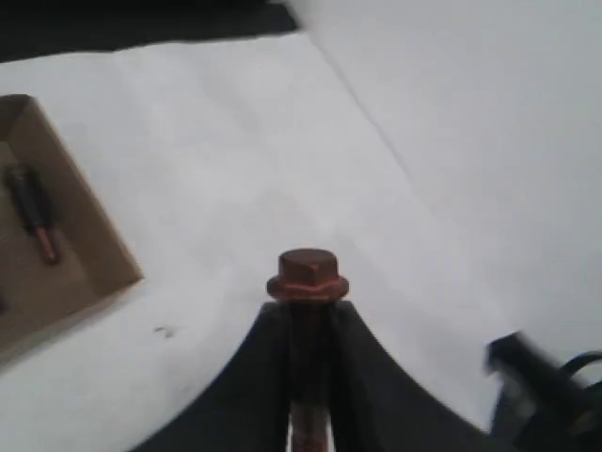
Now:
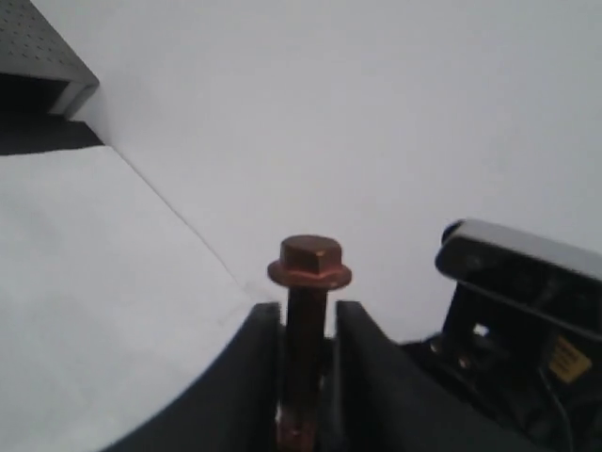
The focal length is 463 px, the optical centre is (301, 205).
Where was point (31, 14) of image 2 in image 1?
out of view
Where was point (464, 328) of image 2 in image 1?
moved
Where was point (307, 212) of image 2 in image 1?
[475, 143]
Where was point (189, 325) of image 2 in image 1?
[337, 248]
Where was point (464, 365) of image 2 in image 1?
out of view
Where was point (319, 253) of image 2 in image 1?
moved
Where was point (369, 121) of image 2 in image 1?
[577, 37]
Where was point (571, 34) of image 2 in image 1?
out of view
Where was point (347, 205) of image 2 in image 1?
[528, 139]
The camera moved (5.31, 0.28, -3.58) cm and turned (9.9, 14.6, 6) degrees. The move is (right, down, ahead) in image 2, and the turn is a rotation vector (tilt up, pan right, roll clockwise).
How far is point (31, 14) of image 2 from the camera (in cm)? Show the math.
In image 1: out of view, so can't triangulate
Depth ≈ 70.8 cm
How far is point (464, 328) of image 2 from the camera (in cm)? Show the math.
In image 1: it moved, so can't triangulate
Depth ≈ 20.1 cm
